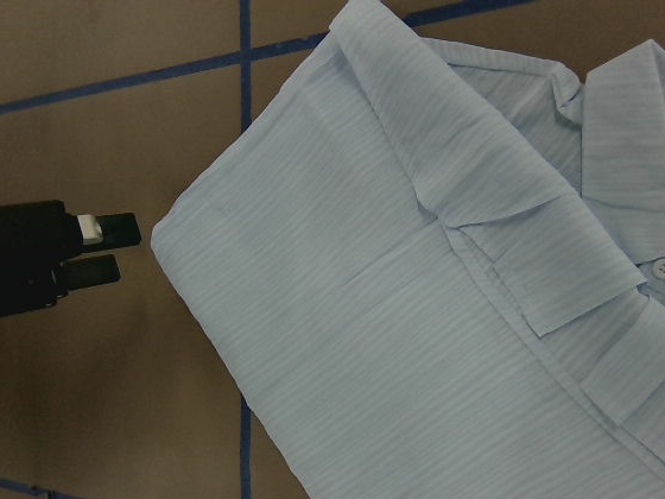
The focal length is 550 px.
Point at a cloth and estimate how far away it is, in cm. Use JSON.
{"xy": [447, 349], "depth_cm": 36.9}
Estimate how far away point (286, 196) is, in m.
0.420
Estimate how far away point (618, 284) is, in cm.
32.7
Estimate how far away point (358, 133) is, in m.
0.394
